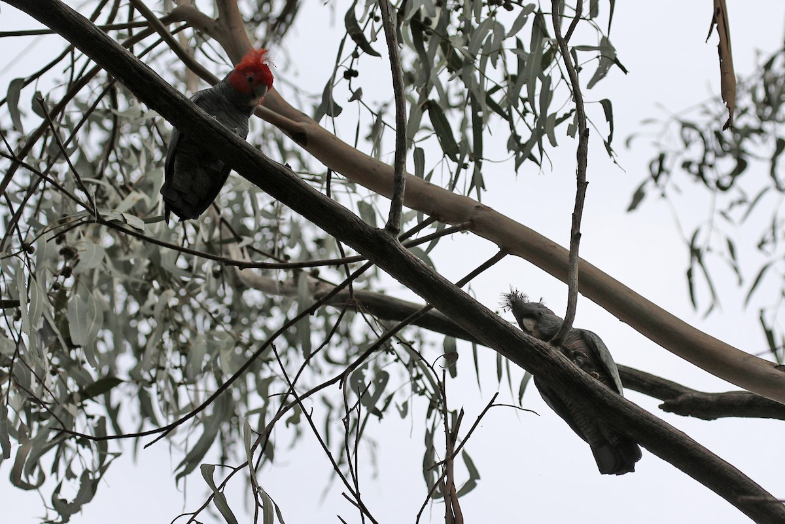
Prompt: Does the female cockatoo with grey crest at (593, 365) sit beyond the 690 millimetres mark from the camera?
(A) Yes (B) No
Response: (A)

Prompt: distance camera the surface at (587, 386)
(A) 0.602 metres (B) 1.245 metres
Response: (B)

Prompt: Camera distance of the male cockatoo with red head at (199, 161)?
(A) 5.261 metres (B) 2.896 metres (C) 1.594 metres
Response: (C)

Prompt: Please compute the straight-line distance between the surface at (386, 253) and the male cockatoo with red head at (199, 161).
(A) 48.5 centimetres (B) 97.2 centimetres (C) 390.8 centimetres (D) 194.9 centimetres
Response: (A)

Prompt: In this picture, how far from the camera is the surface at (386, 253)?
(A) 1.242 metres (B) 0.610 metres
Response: (A)

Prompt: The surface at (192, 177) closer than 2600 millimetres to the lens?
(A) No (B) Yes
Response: (B)

